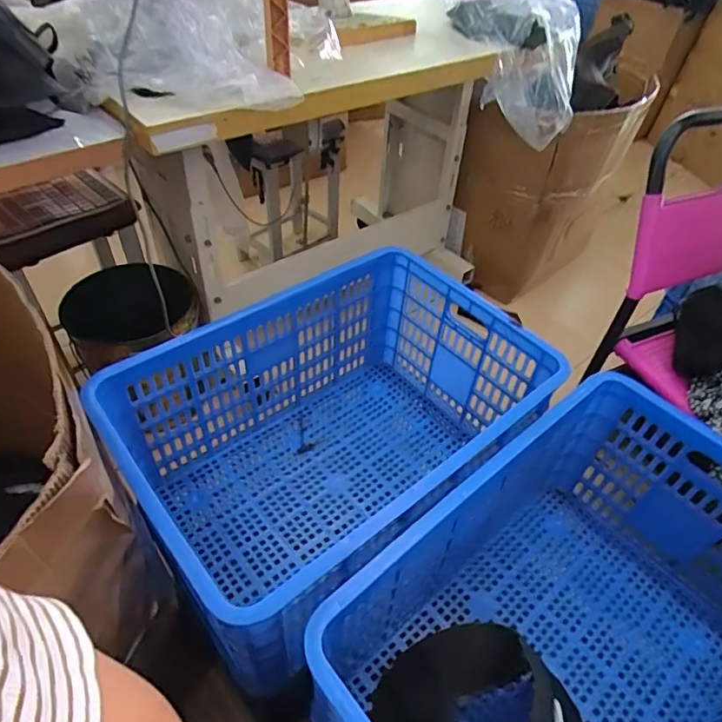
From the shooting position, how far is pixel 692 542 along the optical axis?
2.579 feet

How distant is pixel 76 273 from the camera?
1252 millimetres

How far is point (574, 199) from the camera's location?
1.648 metres

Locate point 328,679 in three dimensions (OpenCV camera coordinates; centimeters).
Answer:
(-2.9, 29.1, 47.0)

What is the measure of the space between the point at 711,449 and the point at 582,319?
1.392m

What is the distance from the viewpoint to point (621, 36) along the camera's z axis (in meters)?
1.634

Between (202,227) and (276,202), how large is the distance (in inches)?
26.15

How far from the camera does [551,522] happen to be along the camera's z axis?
896 millimetres

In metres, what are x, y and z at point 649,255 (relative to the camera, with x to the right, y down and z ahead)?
(0.499, -0.182, 0.881)

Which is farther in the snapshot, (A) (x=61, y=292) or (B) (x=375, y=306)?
(A) (x=61, y=292)

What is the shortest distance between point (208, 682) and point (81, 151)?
93.9 centimetres

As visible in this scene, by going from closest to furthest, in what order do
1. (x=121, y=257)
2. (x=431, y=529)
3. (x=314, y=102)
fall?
(x=431, y=529), (x=314, y=102), (x=121, y=257)

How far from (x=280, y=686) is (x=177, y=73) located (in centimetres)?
93.5

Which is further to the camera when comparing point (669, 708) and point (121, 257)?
point (121, 257)

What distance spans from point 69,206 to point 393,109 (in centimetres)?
100.7

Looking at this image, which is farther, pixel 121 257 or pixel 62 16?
pixel 121 257

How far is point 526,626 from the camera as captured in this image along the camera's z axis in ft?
2.568

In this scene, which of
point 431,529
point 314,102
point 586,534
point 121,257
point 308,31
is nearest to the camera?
point 431,529

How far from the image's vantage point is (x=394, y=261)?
94.9 centimetres

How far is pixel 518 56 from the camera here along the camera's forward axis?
51.02 inches

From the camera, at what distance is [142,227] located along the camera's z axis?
1202 mm

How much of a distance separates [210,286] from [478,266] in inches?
36.96

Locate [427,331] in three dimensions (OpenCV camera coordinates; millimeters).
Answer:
(128, -57, 997)
